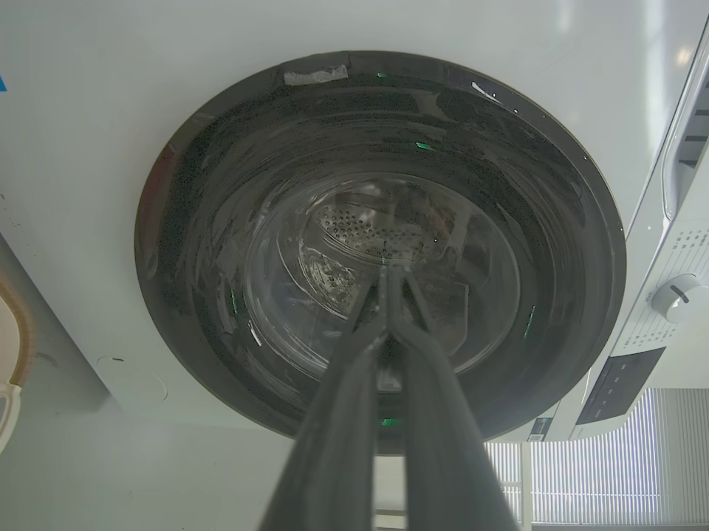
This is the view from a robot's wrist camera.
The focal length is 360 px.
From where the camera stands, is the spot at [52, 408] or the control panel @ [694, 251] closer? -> control panel @ [694, 251]
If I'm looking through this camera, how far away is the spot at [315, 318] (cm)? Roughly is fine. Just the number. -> 50
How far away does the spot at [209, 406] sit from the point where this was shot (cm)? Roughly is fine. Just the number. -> 61
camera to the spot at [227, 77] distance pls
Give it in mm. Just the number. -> 304
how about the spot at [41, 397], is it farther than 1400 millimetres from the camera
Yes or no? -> no
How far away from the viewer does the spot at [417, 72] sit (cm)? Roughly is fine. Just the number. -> 26
